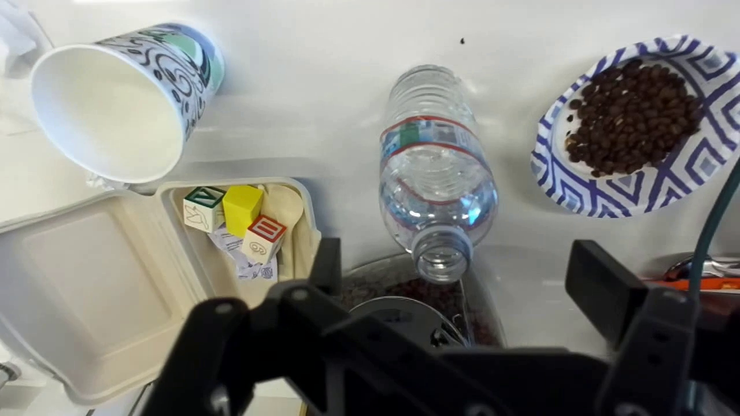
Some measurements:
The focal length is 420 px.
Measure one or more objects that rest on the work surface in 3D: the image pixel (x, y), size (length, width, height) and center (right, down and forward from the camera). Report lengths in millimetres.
1. clear plastic bottle: [439, 194], [60, 45, 191], [39, -42, 259] mm
2. patterned paper cup: [124, 108], [82, 80, 110], [-148, -83, 292] mm

